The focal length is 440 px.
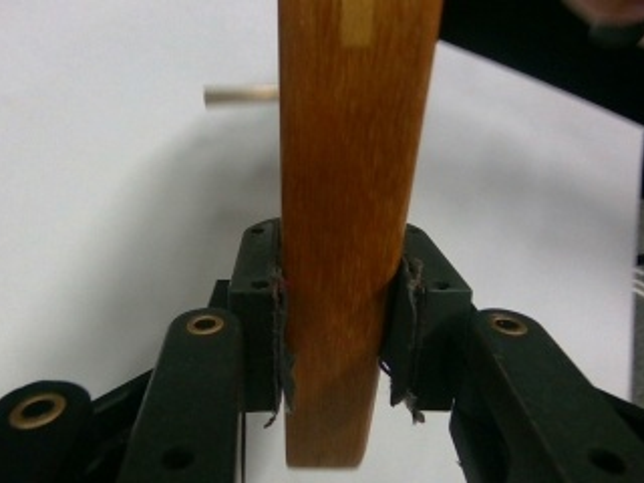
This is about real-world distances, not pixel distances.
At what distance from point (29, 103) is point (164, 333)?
17.6cm

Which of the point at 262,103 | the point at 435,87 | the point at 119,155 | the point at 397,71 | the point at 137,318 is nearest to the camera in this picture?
the point at 397,71

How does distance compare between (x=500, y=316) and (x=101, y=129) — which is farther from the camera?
(x=101, y=129)

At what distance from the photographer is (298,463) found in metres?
0.115

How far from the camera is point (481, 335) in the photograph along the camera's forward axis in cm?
7.3

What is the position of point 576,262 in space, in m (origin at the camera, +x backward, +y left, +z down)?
(-0.266, -0.148, 0.012)

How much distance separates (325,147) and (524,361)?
45 mm

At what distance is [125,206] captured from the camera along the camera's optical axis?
22.1cm

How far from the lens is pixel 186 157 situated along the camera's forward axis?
0.250 meters

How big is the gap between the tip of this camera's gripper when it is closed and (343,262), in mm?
29

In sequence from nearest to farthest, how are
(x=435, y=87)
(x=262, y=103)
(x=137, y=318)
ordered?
(x=137, y=318) → (x=262, y=103) → (x=435, y=87)

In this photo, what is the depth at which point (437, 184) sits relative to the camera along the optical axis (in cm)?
28.3

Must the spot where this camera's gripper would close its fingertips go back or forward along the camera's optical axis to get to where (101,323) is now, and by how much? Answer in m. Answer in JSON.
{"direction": "forward", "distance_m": 0.069}

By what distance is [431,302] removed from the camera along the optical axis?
7.9 centimetres

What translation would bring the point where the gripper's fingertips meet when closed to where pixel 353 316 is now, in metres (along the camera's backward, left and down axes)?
(0.023, -0.005, 0.013)

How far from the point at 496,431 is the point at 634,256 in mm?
266

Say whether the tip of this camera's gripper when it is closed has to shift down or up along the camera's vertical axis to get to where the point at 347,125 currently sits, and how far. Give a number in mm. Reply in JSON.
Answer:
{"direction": "up", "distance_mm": 21}

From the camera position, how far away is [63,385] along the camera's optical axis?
0.196 feet

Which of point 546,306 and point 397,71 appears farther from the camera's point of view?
point 546,306

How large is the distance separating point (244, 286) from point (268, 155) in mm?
199

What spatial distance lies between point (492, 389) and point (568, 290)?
0.215 m

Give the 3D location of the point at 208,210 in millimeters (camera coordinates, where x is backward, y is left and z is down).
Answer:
(-231, 61, -17)

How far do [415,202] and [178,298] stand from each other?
150 millimetres

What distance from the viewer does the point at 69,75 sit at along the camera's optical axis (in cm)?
27.2

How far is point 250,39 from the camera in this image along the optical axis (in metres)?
0.343

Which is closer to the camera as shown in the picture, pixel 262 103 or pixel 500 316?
pixel 500 316

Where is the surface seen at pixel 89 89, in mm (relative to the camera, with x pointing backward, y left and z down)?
(-268, 149, -97)
